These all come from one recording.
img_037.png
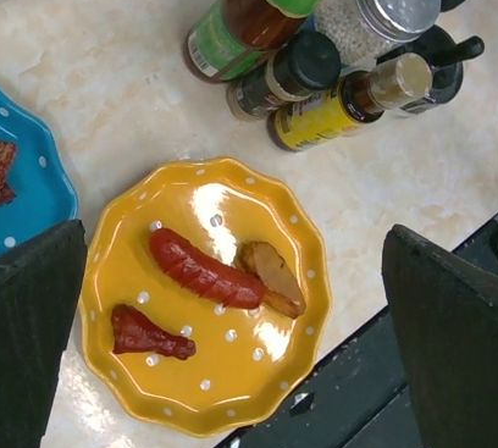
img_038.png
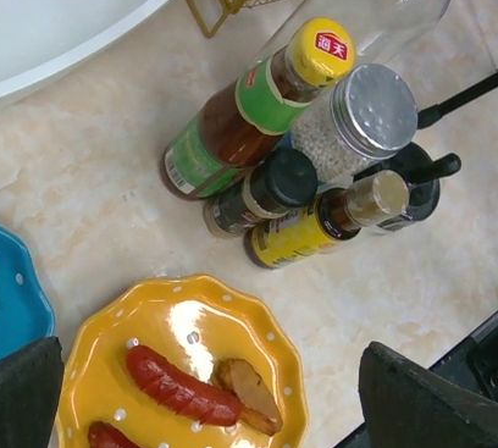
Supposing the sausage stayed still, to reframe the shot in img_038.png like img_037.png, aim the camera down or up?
Down.
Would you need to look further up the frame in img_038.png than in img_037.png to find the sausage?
No.
